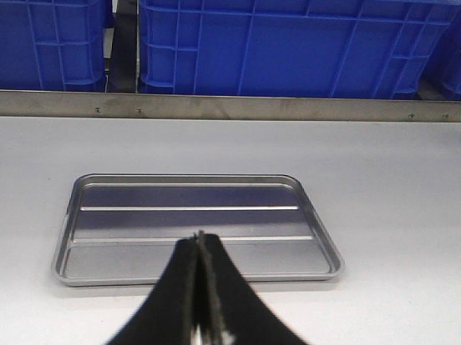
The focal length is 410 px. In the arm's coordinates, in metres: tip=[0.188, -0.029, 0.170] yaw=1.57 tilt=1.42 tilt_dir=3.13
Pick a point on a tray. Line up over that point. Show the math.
Tray: pixel (178, 195)
Where the gripper would land: below the image
Error right in the image ~ -0.014 m
Error up in the image ~ 0.267 m
Image right, in the arm's axes = (cos(yaw), sin(yaw)) = (cos(1.57), sin(1.57)) = (0.001, 1.000)
Image up, in the arm's axes = (-sin(yaw), cos(yaw)) = (-1.000, 0.001)
Move = error right * image right + error up * image up = -0.014 * (0.001, 1.000) + 0.267 * (-1.000, 0.001) = (-0.267, -0.014) m
Goal = tip + move = (0.188, -0.029) + (-0.267, -0.014) = (-0.079, -0.043) m
Distance to move = sqrt((-0.267)**2 + (-0.014)**2) = 0.267 m
Lined up already (within 0.02 m)? 0.267 >= 0.02, so no
